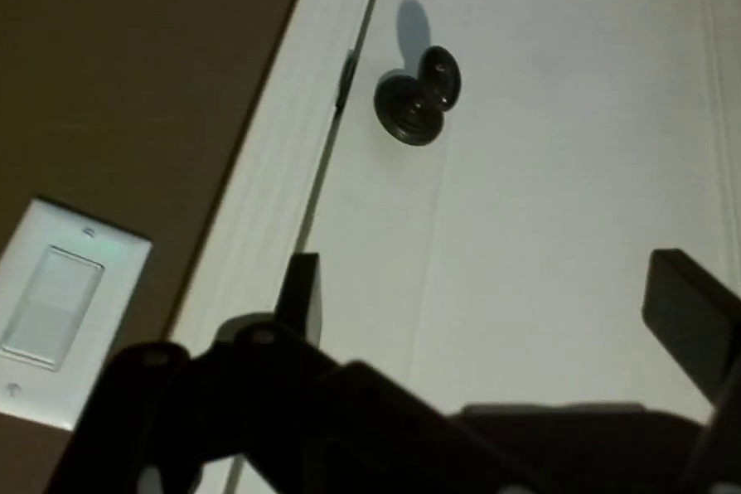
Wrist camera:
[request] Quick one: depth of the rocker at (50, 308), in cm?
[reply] 35.3 centimetres.
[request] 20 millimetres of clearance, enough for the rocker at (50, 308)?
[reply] No.
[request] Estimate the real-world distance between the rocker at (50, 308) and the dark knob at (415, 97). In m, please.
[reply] 0.321 metres.
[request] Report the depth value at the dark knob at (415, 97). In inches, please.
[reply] 20.7 inches.
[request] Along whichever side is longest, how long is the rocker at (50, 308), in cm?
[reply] 6.4 centimetres.
